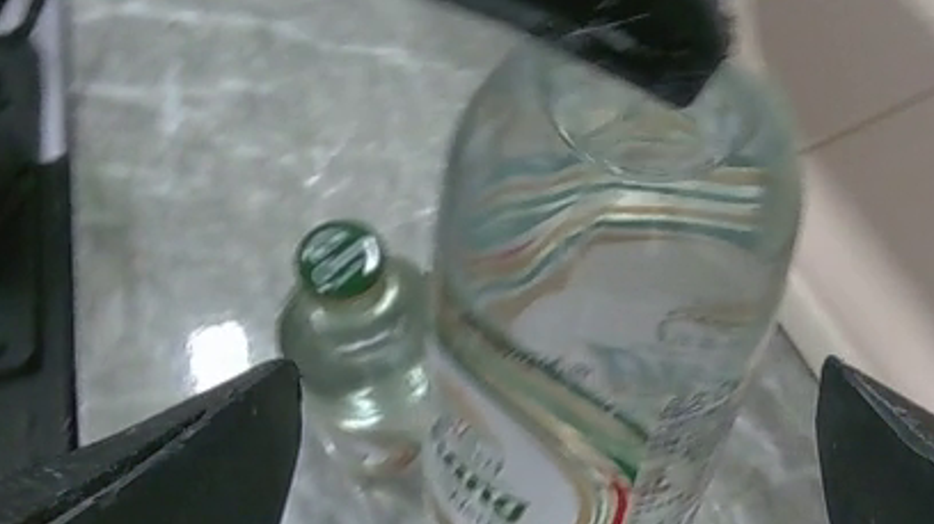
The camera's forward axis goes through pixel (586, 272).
### Describe the bottle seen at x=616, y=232's position with the gripper's fingertips as the reference point: three values x, y, z in cm, camera axes x right, y down, z forward.
1.0, -2.4, -1.3

